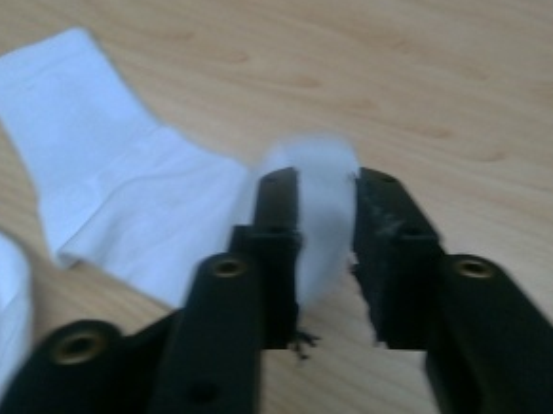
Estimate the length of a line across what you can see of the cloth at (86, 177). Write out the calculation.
Real size ≈ 8.8 cm
Edge pixels: (44, 231), (144, 106)
Size in pixels = √((144 - 44)² + (231 - 106)²) = 160 px
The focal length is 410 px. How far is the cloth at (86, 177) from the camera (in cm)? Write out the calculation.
Depth = focal length · real size / size in pixels = 410 · 8.8 / 160 = 22.6 cm
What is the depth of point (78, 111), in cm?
24.0
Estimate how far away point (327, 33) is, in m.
0.29
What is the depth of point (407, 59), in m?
0.28
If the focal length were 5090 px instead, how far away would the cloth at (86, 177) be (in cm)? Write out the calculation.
Depth = focal length · real size / size in pixels = 5090 · 8.8 / 160 = 279.9 cm
